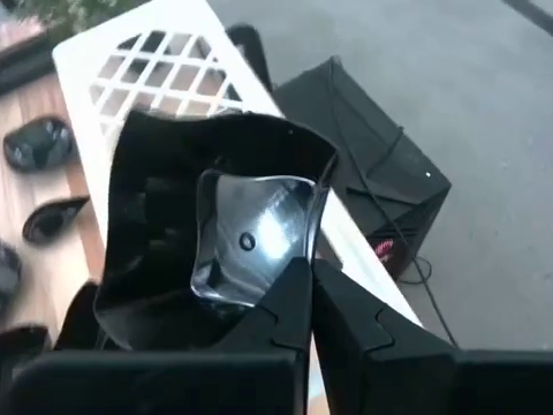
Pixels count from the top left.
Checking: how far is pixel <350, 48> from the wavy-edged square mini plate at <207, 235>?
[1] 1620 mm
[2] 870 mm
Answer: 1
How far apart are pixel <384, 292> and pixel <24, 190> in real space, point to point?
[1] 279 mm
[2] 463 mm
[3] 1279 mm
[4] 770 mm
Answer: 2
Given pixel <470, 81> and the wavy-edged square mini plate at <207, 235>, return the one closer to the camera.
[1] pixel <470, 81>
[2] the wavy-edged square mini plate at <207, 235>
Answer: 2
Estimate the distance from the camera to pixel <24, 190>.
[1] 462 mm
[2] 276 mm
[3] 165 mm
[4] 99 mm
Answer: 1
Quick one: depth of pixel <384, 292>?
[1] 53 mm
[2] 196 mm
[3] 27 mm
[4] 102 mm
Answer: 2
At what distance from the camera does pixel <350, 48> appear?
[1] 2386 mm
[2] 685 mm
[3] 1574 mm
[4] 1038 mm
Answer: 3
